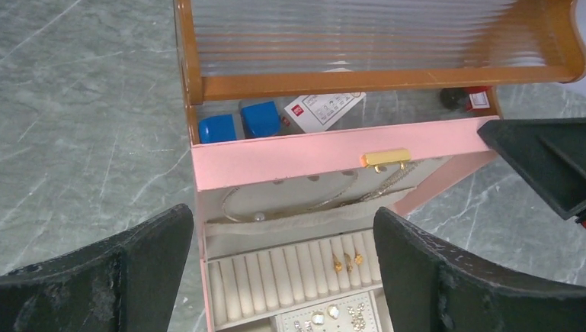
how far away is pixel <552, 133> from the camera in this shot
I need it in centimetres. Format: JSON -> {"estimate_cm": 20}
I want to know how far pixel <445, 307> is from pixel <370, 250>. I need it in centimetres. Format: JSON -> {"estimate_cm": 31}
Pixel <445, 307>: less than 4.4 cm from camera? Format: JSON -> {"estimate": false}
